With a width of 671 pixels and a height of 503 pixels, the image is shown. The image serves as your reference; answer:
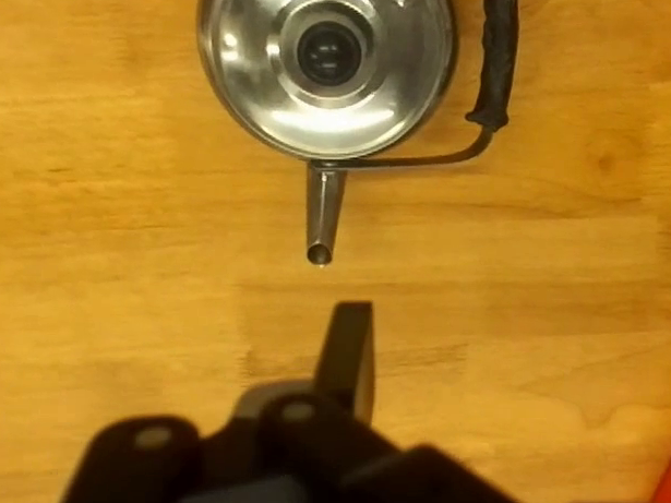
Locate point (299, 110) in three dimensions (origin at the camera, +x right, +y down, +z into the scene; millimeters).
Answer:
(-15, -60, 346)

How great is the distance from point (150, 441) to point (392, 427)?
404 millimetres

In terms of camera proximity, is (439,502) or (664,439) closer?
(439,502)

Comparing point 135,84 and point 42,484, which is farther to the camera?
point 42,484

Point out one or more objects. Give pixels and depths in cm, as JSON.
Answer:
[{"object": "lid", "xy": [332, 120], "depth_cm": 34.8}]

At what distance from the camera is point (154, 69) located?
41.3 cm

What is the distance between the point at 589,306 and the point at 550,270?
36mm

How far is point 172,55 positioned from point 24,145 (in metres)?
0.091

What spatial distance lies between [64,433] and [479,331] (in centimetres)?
25.5

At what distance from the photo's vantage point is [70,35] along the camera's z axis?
16.05 inches

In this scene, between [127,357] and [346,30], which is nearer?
[346,30]

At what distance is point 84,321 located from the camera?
47.4 centimetres

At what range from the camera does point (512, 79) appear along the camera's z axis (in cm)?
38.7

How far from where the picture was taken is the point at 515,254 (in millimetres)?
447

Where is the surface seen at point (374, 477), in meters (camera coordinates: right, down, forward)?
(0.005, 0.026, 0.093)

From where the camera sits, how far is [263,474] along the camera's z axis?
113 millimetres

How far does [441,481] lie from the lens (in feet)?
0.299

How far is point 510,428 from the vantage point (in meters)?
0.497
